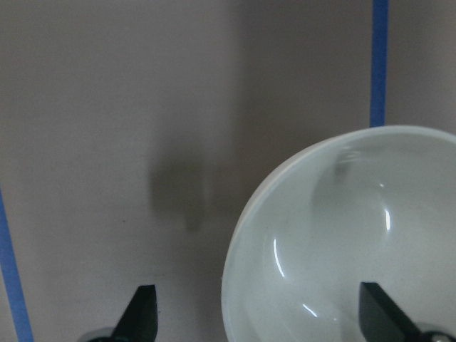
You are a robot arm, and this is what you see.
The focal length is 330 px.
fingertip advance needed to reach the bowl at (358, 209) = 5.6 centimeters
lateral and vertical fingertip move to the bowl at (358, 209) = Right: 7.0 centimeters; up: 2.7 centimeters
